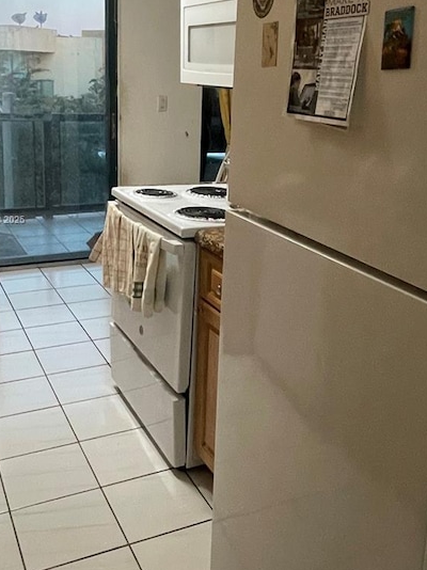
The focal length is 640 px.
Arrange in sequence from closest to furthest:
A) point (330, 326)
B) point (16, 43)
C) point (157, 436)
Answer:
point (330, 326)
point (157, 436)
point (16, 43)

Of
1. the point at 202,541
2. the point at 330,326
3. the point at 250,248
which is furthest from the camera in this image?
the point at 202,541

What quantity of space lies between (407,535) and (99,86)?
402 cm

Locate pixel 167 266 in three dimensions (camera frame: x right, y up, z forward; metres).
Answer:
(-0.16, 0.07, 2.24)

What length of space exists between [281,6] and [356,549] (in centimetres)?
102

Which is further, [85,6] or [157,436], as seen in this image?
[85,6]

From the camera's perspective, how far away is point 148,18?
433cm

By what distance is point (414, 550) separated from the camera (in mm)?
1050

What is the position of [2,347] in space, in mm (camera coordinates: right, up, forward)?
(-1072, -312, 3353)

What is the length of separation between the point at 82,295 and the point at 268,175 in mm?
2953

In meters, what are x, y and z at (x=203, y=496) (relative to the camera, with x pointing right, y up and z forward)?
(-0.03, -0.72, 2.31)

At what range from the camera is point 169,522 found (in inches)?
85.5

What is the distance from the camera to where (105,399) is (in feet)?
9.50

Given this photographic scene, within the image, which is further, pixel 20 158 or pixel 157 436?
pixel 20 158

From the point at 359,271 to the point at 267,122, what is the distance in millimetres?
405

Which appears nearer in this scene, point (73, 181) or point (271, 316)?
point (271, 316)

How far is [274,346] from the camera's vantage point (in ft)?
4.52

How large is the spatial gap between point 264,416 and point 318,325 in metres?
0.34

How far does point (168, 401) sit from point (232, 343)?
0.85 m

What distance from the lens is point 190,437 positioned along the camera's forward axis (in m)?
2.34

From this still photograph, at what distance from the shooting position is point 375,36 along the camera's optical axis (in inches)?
38.1

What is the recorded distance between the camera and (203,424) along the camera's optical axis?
7.46 ft

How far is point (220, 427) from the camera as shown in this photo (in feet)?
5.59
